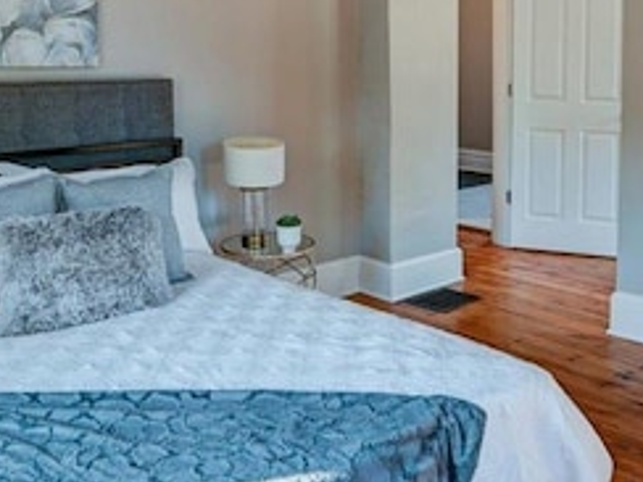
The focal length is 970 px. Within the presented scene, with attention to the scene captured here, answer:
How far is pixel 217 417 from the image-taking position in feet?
7.40

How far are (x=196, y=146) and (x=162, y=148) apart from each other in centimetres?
33

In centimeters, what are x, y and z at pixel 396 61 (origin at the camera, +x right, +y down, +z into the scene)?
(41, -96, 520)

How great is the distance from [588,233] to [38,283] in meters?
4.38

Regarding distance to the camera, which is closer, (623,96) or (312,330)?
(312,330)

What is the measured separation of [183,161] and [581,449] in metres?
2.17

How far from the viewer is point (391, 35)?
5156 millimetres

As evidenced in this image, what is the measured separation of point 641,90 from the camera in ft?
14.7

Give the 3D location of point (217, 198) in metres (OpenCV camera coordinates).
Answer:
(-0.51, -0.21, 4.77)

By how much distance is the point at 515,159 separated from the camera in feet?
21.8

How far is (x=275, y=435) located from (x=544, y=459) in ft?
2.45

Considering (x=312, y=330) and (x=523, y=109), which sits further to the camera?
(x=523, y=109)

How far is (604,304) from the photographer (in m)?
5.27

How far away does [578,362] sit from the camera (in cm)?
434

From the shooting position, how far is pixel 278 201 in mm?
5045

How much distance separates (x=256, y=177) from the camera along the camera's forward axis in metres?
4.38

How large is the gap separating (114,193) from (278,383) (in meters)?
1.27

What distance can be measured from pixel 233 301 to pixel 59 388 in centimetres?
87

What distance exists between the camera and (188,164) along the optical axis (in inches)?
159

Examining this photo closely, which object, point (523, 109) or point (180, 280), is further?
point (523, 109)

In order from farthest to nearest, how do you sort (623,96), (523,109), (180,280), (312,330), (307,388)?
(523,109)
(623,96)
(180,280)
(312,330)
(307,388)

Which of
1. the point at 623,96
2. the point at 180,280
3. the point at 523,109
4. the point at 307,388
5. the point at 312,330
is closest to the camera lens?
the point at 307,388

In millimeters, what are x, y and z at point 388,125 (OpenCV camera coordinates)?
(365, -625, 5227)
